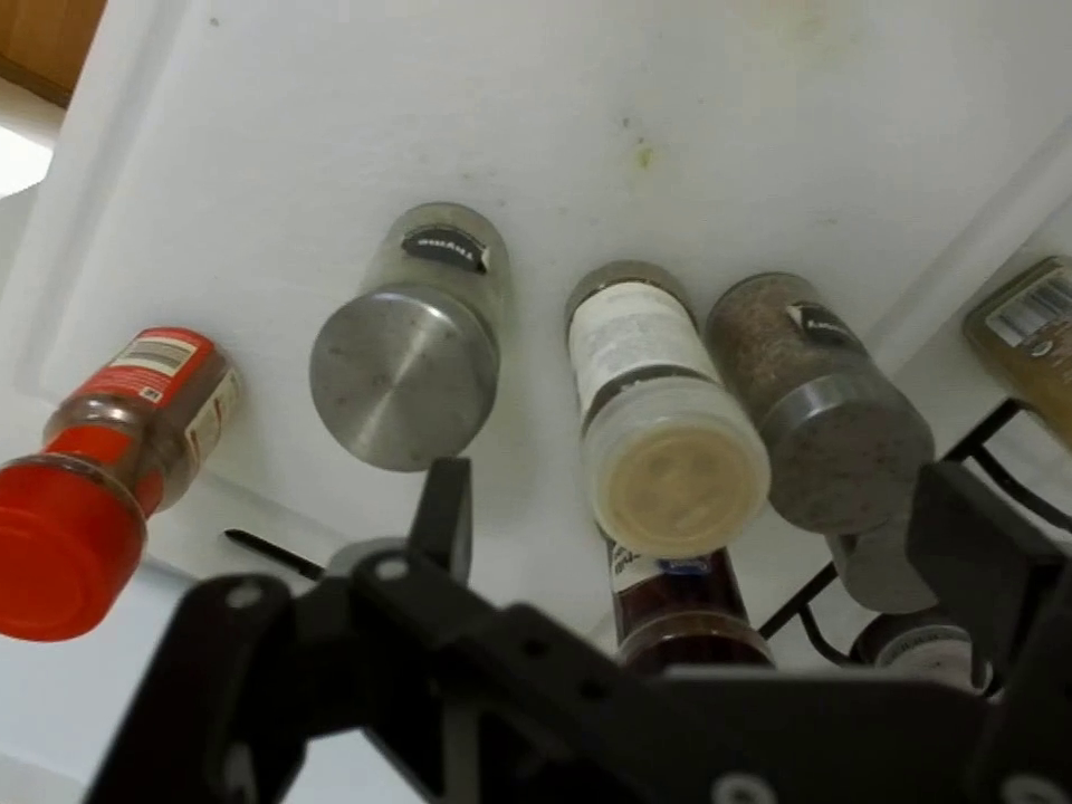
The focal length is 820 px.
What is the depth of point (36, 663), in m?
0.333
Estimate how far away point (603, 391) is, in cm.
21.1
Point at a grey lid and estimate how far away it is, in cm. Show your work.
Position in the image: (407, 350)
Edge pixels: (310, 377), (496, 377)
Span in pixels = 496 − 310 = 186 px
Actual span ≈ 4.5 cm
Depth = focal length × actual span / span in pixels = 820 × 4.5 / 186 = 19.8 cm
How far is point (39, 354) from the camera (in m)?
0.298
